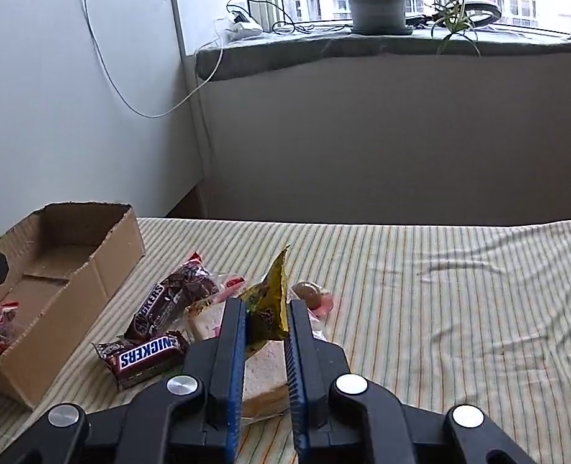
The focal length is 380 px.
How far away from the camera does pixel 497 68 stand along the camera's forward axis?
2.079ft

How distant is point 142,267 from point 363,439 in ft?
1.28

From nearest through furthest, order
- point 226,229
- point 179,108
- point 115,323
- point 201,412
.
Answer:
point 201,412 < point 115,323 < point 226,229 < point 179,108

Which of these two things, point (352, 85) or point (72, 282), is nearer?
point (72, 282)

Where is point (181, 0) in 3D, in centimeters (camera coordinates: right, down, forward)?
(-23.5, -53.7, 74.9)

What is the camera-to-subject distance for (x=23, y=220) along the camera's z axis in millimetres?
408

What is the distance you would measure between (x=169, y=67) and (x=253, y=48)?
19.0 centimetres

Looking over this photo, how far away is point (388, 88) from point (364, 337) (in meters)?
0.58

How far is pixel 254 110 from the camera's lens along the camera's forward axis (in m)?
0.82

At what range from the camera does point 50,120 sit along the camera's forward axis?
46.6 cm

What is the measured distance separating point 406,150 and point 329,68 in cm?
23.5

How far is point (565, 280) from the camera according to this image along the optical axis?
310 mm

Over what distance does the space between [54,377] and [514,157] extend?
0.87 meters

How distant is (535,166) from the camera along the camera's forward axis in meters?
0.71

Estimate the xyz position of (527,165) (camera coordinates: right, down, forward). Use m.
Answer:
(0.538, -0.139, 0.715)

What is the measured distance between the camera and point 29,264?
409 millimetres

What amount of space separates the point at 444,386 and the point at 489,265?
0.520 feet

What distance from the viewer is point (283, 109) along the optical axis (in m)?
0.80

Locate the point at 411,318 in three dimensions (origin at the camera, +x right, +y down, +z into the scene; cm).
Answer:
(10.8, 7.4, 31.2)

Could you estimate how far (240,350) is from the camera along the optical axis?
0.307 feet

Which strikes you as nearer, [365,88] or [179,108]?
[365,88]

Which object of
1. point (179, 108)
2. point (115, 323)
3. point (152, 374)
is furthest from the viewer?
point (179, 108)

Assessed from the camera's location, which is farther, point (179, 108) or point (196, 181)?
point (196, 181)
